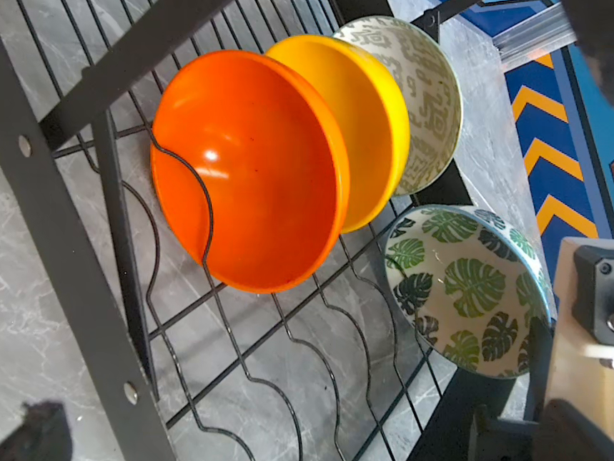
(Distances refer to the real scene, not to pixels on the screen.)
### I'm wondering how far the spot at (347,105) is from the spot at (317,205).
5.5 centimeters

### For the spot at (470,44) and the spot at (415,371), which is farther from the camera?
the spot at (470,44)

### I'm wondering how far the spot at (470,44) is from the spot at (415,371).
42.2 centimeters

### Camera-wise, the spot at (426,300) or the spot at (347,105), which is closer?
the spot at (347,105)

